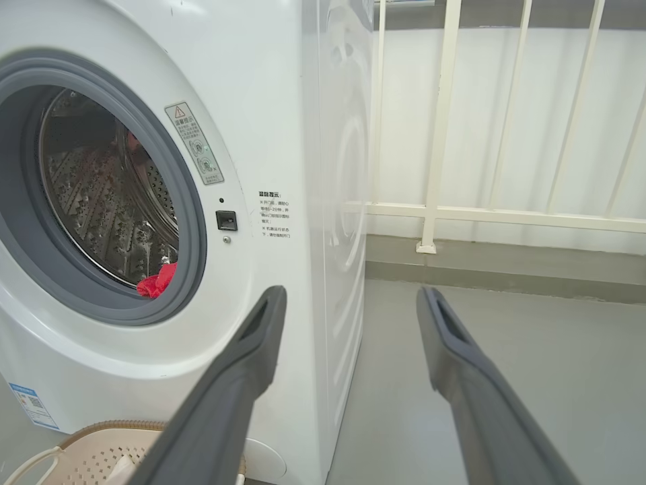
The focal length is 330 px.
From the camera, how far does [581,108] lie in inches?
35.97

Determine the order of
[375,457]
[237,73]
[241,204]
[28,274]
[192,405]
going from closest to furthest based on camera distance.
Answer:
[192,405] < [237,73] < [241,204] < [28,274] < [375,457]

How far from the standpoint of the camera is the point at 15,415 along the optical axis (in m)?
0.670

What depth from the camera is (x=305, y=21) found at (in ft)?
0.825

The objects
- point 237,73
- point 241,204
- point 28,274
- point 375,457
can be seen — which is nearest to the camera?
point 237,73

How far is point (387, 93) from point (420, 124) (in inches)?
5.42

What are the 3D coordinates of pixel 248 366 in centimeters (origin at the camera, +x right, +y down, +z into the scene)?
(-1.6, 2.7, 7.2)

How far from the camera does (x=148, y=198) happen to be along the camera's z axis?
0.752m

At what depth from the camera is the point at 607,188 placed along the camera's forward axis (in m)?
0.979

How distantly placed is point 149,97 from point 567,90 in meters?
1.101

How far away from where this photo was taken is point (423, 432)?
58.8 cm

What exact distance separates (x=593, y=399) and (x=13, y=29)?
1053 mm

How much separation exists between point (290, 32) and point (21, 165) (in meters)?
0.439

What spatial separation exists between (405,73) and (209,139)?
32.87 inches

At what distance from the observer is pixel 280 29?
25.0 cm

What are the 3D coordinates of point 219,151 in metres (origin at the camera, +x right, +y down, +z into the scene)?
(-0.100, -0.088, 0.320)

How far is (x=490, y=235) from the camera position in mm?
1159

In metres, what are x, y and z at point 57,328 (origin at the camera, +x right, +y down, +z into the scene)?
(-0.397, 0.128, 0.496)

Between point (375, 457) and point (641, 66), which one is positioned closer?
point (375, 457)

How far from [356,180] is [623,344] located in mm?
816

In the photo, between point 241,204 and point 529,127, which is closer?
point 241,204

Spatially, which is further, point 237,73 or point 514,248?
point 514,248

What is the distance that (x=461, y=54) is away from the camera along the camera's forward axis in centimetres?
92.6
